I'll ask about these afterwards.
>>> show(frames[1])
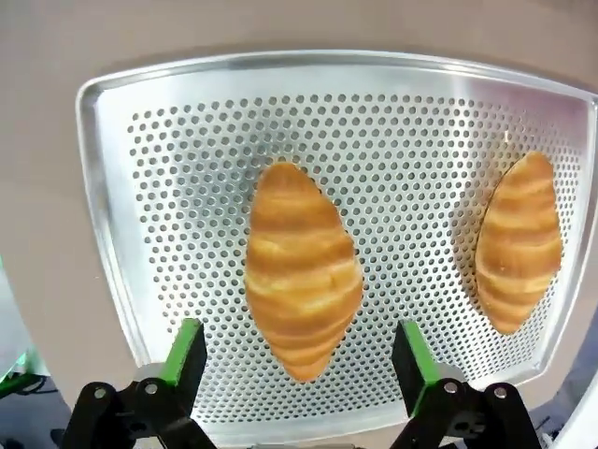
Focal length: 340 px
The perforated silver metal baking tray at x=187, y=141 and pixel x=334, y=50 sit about 4.0 inches from each other.
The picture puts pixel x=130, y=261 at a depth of 8.0 inches.
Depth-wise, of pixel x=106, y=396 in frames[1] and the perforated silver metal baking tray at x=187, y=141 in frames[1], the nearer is pixel x=106, y=396 in frames[1].
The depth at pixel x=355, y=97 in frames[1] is 7.4 inches.
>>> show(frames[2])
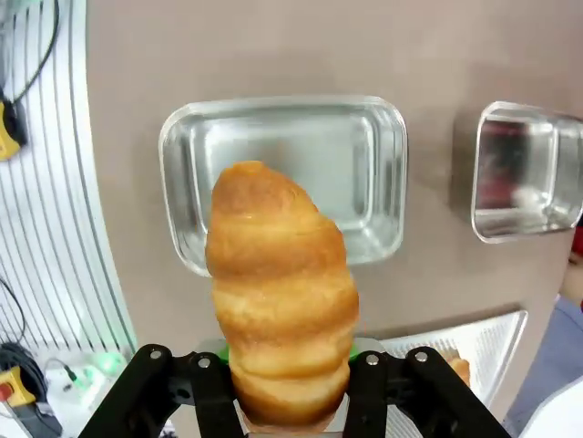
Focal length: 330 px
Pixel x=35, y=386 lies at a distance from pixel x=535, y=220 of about 36.8 inches.
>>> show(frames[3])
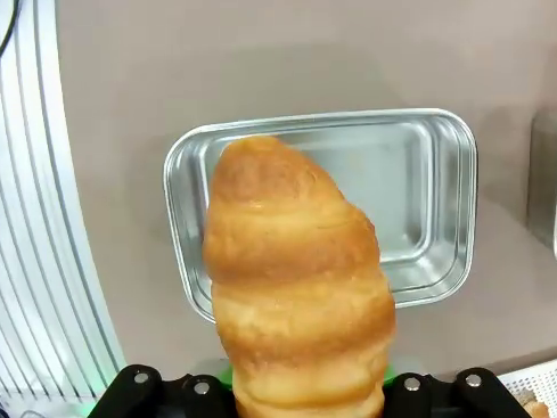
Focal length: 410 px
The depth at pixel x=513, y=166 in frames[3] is 11.2 inches.
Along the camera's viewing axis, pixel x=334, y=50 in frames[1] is 7.0 inches out.
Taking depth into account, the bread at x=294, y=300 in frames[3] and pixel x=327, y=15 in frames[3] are 8.8 inches apart.
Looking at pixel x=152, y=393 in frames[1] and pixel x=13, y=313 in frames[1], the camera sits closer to pixel x=152, y=393 in frames[1].
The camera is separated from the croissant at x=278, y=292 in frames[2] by 3.5 inches.
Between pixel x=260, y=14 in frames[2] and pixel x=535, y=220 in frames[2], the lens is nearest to pixel x=260, y=14 in frames[2].
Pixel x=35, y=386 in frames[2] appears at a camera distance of 19.8 inches.
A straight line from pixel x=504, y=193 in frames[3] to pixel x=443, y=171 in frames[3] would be 2.8 inches long.
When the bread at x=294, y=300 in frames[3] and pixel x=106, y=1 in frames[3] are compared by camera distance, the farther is pixel x=106, y=1 in frames[3].
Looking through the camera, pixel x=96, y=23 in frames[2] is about 9.0 inches away.
